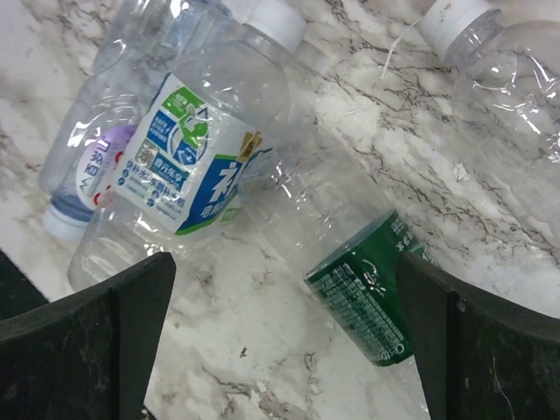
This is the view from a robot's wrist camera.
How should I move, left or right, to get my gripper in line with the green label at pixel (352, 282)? Right.
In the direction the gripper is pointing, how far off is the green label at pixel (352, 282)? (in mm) 5 mm.
